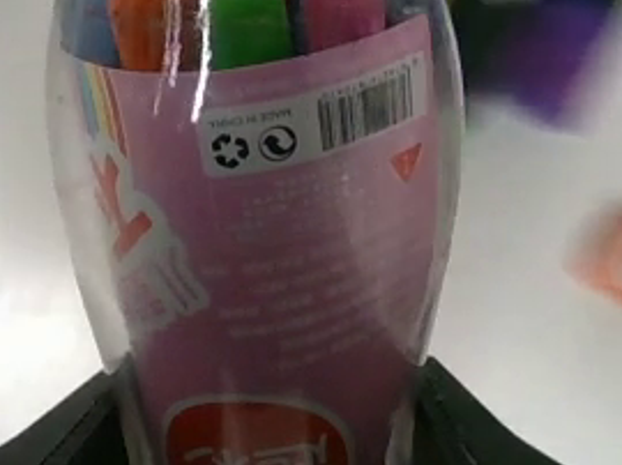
Prompt: What's the depth of pixel (63, 374) in this frame in cm?
Response: 23.4 centimeters

Prompt: how far is it pixel (61, 463) to the marker tube located at (259, 277)
Give it in cm.
Response: 3.0 centimeters

Prompt: Let me know the depth of the marker tube located at (259, 277). Give it in cm.
Response: 10.5 centimeters

Prompt: What is the distance between the camera and pixel (176, 224) in cm?
Response: 10.3 centimeters

Prompt: Okay, how far behind pixel (473, 454) does pixel (611, 417) sit in cm?
Response: 23.2 centimeters

Prompt: Let me know the depth of pixel (526, 169). Give it in cm.
Response: 27.2 centimeters

Prompt: Could you work out the distance between pixel (526, 169) and pixel (176, 224) in cm?
Response: 18.8 centimeters

